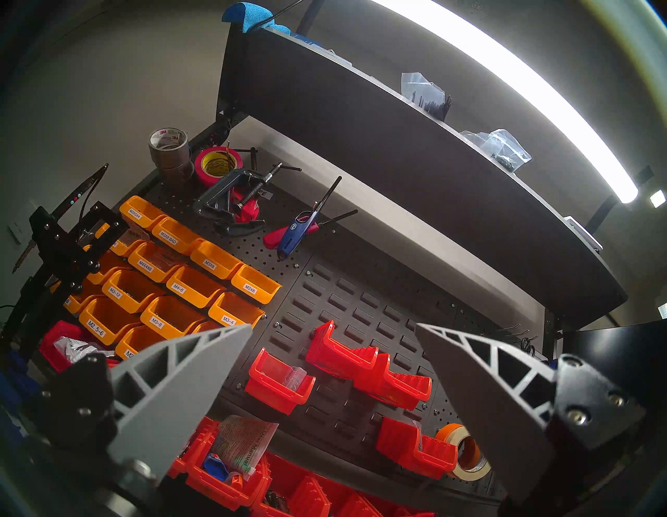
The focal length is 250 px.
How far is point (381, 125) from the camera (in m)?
0.629
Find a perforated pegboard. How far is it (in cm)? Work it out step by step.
Location: (346, 282)
Endpoints: (281, 428), (372, 246)
Span in pixels = sqrt((372 - 281)^2 + (428 - 246)^2) = 203 px
True span ≈ 51.4 cm
Depth = focal length * true span / span in pixels = 250 * 51.4 / 203 = 63.3 cm
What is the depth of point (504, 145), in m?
0.551
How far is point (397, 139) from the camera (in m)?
0.641
